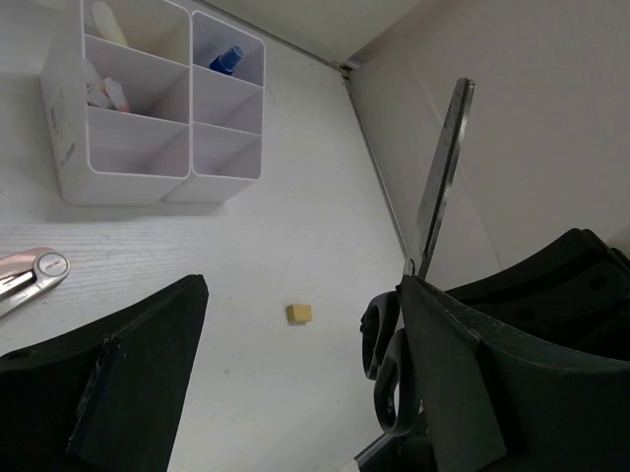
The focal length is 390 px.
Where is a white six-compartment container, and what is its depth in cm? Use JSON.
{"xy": [187, 147], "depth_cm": 37.5}
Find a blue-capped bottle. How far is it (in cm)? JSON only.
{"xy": [223, 64], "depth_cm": 40.8}
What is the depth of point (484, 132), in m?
0.763
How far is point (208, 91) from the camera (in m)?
0.416
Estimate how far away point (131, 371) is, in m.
0.090
